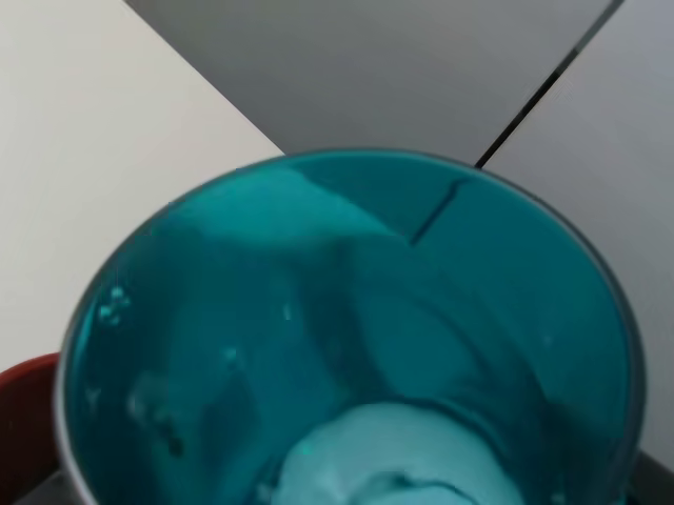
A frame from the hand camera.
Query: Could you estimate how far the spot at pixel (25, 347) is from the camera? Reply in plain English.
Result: Roughly 0.292 m from the viewpoint.
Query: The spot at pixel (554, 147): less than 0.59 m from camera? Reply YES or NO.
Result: YES.
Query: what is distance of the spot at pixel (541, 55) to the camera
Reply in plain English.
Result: Depth: 0.388 m.
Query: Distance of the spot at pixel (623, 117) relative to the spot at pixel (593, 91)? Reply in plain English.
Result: Approximately 0.023 m.
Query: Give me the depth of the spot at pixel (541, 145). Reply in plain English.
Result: Roughly 0.410 m.
